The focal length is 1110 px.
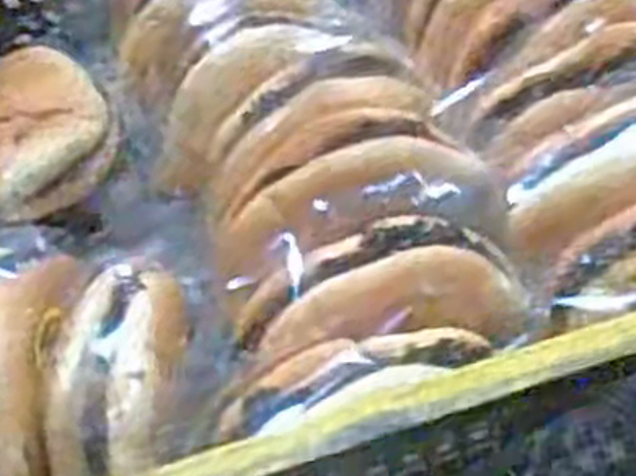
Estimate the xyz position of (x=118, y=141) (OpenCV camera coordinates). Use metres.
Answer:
(-0.110, -0.054, 0.623)

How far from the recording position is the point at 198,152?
0.61 meters

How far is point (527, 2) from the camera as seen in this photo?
0.59m

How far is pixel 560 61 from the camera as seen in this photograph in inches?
22.43

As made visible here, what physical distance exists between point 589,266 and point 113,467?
0.23 metres

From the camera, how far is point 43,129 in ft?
1.93

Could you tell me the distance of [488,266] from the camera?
519mm

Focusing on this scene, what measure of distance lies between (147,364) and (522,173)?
200mm

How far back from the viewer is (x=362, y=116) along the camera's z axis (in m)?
0.55

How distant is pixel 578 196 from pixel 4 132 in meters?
0.29

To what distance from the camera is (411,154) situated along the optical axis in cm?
54.4

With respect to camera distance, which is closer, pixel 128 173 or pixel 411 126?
pixel 411 126

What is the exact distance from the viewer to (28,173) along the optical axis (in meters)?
0.57

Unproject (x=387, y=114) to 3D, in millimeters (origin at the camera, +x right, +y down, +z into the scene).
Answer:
(35, -62, 551)

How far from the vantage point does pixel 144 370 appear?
0.50 meters

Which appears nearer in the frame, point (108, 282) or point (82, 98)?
point (108, 282)

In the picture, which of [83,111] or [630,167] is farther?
[83,111]

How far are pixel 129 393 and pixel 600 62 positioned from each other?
28.3 cm

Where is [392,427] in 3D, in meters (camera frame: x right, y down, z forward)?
(0.027, 0.069, 0.406)

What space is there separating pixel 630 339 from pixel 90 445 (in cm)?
23.8

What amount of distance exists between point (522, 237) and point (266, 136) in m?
0.14
